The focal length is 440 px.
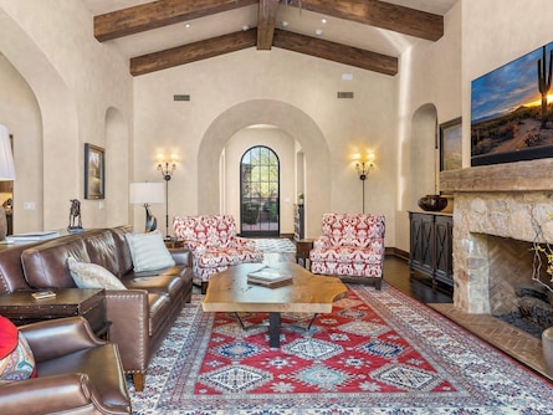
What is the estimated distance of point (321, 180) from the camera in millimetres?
9556

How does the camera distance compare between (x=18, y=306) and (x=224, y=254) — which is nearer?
(x=18, y=306)

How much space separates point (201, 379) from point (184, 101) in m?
6.81

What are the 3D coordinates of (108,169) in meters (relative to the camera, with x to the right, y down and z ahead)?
(-3.03, -0.69, 7.82)

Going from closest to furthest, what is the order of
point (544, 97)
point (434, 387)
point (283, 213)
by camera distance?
point (434, 387), point (544, 97), point (283, 213)

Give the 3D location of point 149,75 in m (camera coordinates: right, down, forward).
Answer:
(-2.54, -2.65, 8.68)

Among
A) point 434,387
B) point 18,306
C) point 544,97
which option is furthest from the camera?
point 544,97

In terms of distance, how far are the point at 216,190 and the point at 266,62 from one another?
120 inches

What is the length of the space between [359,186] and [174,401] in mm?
6911

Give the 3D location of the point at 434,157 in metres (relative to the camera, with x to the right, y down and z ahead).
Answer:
(2.73, -0.88, 7.86)

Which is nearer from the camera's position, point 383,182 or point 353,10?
point 353,10

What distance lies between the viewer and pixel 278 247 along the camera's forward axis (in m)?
10.6

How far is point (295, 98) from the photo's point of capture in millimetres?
8858

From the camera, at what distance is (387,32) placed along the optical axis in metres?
7.49

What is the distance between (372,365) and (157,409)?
1.53 metres

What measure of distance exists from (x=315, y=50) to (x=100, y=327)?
23.7ft

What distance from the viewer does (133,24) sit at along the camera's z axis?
252 inches

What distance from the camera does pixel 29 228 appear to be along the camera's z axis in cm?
686

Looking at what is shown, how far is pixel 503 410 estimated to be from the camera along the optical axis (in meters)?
2.57

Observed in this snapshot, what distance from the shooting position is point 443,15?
648 cm

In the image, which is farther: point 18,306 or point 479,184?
point 479,184

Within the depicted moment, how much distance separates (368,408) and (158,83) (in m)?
7.67

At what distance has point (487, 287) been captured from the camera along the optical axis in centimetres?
455
